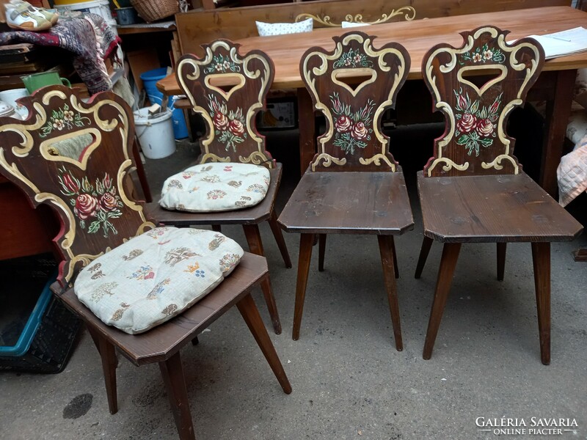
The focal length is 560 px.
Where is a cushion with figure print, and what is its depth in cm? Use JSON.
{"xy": [155, 276], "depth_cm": 120.3}
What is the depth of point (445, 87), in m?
1.478
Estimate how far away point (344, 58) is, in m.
1.513
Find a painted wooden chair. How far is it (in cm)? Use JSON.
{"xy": [351, 158], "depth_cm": 160.7}
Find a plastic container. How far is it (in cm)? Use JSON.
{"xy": [158, 100], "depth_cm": 291.5}
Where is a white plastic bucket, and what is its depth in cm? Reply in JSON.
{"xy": [155, 133], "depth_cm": 276.9}
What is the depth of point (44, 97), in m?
1.216
